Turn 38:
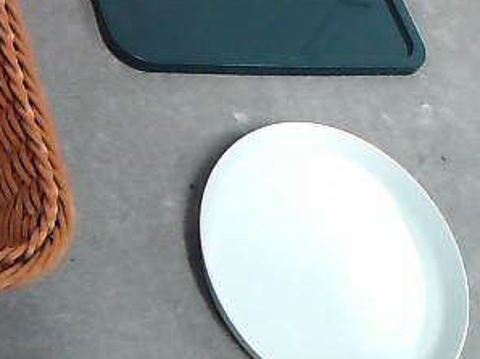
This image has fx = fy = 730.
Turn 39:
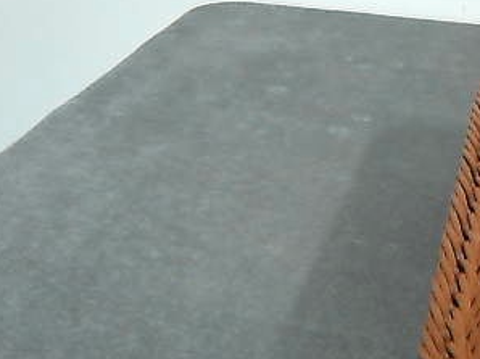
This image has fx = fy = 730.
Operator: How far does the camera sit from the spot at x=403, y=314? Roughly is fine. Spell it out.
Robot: thirty-two centimetres
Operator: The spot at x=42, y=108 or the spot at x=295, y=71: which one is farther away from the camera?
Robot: the spot at x=42, y=108
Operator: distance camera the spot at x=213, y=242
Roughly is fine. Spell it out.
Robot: thirty-seven centimetres
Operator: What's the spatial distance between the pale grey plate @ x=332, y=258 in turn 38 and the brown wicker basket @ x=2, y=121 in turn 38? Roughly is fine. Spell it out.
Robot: twenty centimetres
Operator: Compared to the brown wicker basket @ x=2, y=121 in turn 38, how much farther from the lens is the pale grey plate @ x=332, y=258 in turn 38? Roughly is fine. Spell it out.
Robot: ten centimetres
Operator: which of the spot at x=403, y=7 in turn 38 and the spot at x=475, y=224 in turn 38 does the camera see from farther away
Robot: the spot at x=403, y=7 in turn 38
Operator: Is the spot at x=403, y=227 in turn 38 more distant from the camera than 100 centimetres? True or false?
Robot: false
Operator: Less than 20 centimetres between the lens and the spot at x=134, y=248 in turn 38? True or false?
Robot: false
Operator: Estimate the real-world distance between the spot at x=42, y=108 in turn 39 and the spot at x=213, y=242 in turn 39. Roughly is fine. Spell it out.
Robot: fifty-three centimetres
